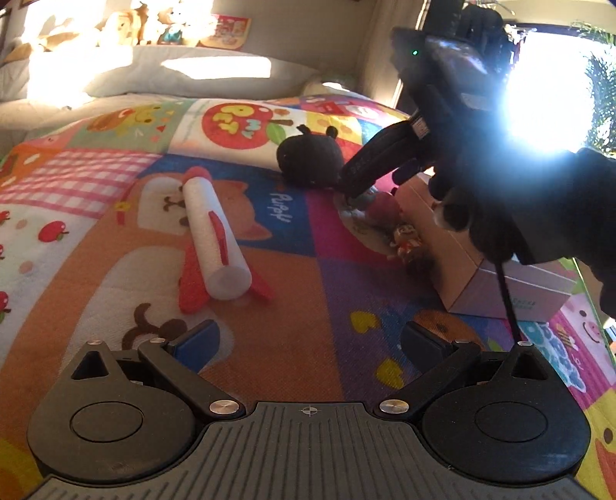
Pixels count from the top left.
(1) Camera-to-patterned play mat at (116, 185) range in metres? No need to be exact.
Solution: 0.25 m
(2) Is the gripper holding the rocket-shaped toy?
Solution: No, the rocket-shaped toy is lying on the colourful surface.
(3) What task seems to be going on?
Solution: Putting toys into a box
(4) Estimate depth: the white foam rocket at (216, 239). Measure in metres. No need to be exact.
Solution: 0.18 m
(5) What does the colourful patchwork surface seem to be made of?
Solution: It seems to be made of printed fabric.
